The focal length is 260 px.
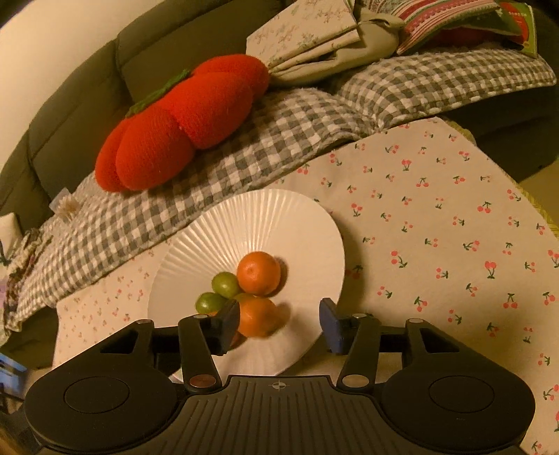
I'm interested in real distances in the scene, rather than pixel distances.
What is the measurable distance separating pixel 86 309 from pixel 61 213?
31.8 centimetres

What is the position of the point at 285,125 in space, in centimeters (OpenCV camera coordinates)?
(0.7, -17.2, 35.8)

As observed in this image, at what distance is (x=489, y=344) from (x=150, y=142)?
1.432 feet

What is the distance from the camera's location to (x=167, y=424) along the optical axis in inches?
1.58

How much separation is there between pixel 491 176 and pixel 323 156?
0.681ft

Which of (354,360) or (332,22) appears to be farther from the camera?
(332,22)

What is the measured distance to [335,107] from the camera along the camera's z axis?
361 millimetres

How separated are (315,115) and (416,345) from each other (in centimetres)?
35.9

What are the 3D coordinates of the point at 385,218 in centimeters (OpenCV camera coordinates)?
(10.8, -2.4, 25.1)

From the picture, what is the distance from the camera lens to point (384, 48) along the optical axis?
1.169 ft

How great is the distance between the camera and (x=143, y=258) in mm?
375

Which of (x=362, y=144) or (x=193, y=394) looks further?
(x=362, y=144)

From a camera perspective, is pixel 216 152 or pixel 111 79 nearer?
pixel 216 152

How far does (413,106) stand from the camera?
0.304m

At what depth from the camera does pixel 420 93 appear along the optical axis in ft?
1.001

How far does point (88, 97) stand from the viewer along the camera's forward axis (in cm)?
63.1

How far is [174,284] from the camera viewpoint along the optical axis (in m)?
0.274

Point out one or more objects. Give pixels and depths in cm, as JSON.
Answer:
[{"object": "plate", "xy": [262, 217], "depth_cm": 28.2}, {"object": "orange", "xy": [258, 315], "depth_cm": 20.0}, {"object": "cherry-print cloth", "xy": [437, 217], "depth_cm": 22.4}]
